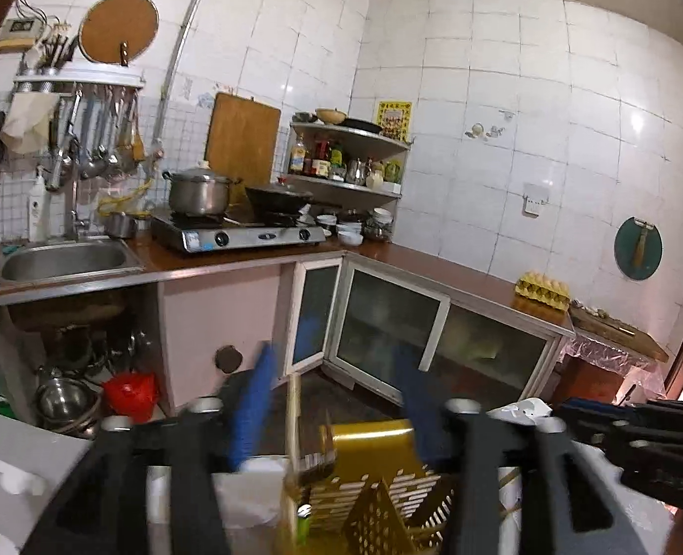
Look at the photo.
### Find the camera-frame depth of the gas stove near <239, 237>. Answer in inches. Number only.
40.5

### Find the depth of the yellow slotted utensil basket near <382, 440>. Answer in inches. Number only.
6.9

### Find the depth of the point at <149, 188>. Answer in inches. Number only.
43.3

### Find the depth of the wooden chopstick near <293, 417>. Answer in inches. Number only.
6.5

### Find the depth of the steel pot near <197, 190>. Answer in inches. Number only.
37.8

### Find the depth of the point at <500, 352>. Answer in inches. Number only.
44.7

